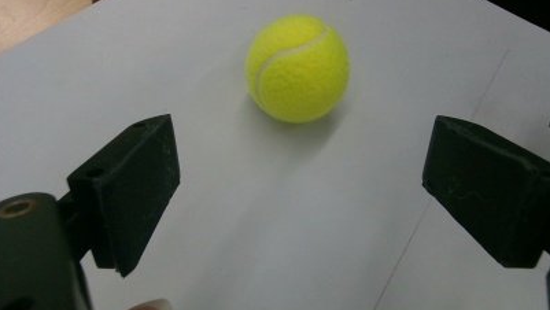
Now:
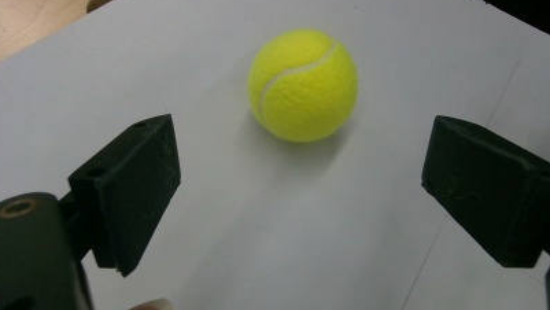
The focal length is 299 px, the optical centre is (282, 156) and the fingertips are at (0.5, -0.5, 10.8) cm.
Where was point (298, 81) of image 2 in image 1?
[292, 61]
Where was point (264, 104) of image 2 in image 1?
[260, 85]
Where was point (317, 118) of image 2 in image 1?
[310, 97]
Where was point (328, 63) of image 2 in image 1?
[321, 45]
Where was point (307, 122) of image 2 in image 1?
[301, 101]
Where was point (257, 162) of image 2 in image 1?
[254, 142]
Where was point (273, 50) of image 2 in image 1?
[269, 33]
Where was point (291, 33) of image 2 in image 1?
[286, 18]
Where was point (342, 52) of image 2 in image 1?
[334, 36]
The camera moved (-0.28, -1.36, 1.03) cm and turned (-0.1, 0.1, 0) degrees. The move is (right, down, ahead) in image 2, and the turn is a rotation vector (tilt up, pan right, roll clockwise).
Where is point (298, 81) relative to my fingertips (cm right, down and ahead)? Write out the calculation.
Match in image 1: (292, 61)
Lens distortion: small
With the camera's turn undone = (292, 61) rotated by (0.1, -0.1, 0) degrees = (291, 60)
Parallax in y = 60 − 81 = -21 px
Pixels from centre = 60 − 156 = -96 px
Depth = (focal length × move down − pixels from centre × move ahead) ÷ parallax = (299 × (-1.36) − (-96) × 1.03) ÷ (-21) = (-406.64 − (-98.88)) ÷ (-21) = -307.76 ÷ (-21) = 14.7 cm
Right of the camera = (x − centre x) × depth ÷ focal length = (298 − 282) × 14.7 ÷ 299 = 0.8 cm
Down from the camera = (y − centre y) × depth ÷ focal length = (81 − 156) × 14.7 ÷ 299 = -3.7 cm
Offset = (right, down, depth) − fingertips = (0.8, -3.7, 14.7) − (0.5, -0.5, 10.8) = (0.3, -3.2, 3.9) cm
Between the fingers? no
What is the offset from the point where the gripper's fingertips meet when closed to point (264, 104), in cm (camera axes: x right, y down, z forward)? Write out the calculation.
Match in image 1: (260, 85)
Lens distortion: small
With the camera's turn undone = (260, 85) rotated by (0.1, -0.1, 0) degrees = (259, 84)
Parallax in y = 84 − 104 = -20 px
Pixels from centre = 84 − 156 = -72 px
Depth = (focal length × move down − pixels from centre × move ahead) ÷ parallax = (299 × (-1.36) − (-72) × 1.03) ÷ (-20) = (-406.64 − (-74.16)) ÷ (-20) = -332.48 ÷ (-20) = 16.6 cm
Right of the camera = (x − centre x) × depth ÷ focal length = (264 − 282) × 16.6 ÷ 299 = -1.0 cm
Down from the camera = (y − centre y) × depth ÷ focal length = (104 − 156) × 16.6 ÷ 299 = -2.9 cm
Offset = (right, down, depth) − fingertips = (-1.0, -2.9, 16.6) − (0.5, -0.5, 10.8) = (-1.5, -2.4, 5.8) cm
Between the fingers? no
